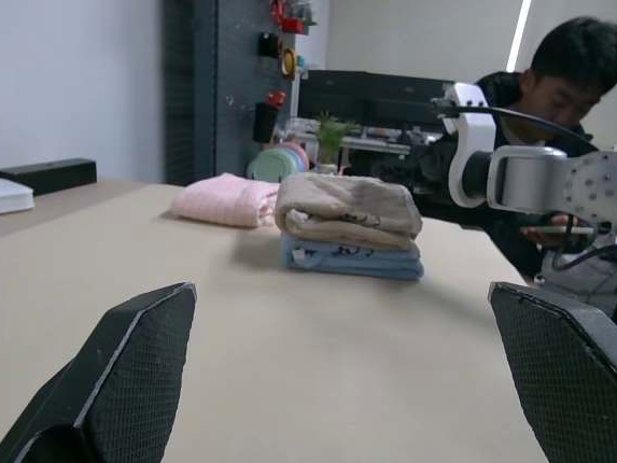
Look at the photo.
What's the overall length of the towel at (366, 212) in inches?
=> 6.0
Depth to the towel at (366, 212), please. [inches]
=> 17.9
